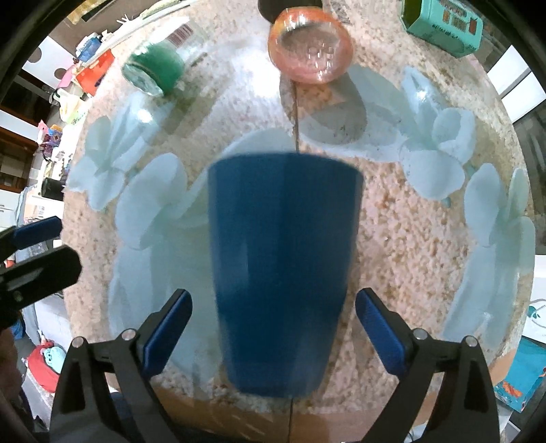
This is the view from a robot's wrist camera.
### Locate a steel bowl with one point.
I can't see the steel bowl here.

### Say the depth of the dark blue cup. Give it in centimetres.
About 7.4 cm.

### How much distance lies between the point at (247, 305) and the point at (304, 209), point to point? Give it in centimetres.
Around 4.4 cm.

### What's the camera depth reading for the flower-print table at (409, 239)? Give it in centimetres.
About 12.9 cm.

